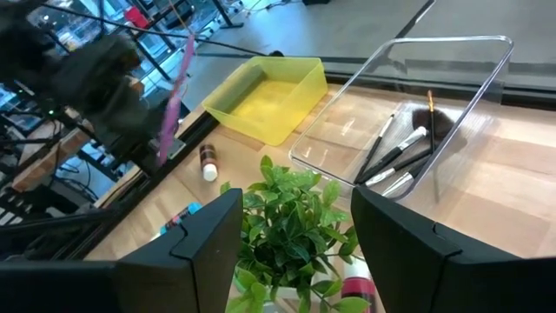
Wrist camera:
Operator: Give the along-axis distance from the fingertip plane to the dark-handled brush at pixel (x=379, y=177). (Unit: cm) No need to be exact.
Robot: About 24 cm.
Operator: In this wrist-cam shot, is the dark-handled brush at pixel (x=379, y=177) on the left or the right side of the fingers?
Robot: Right.
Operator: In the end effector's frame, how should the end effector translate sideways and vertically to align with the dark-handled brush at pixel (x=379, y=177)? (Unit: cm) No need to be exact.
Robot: 12 cm right, then 10 cm down.
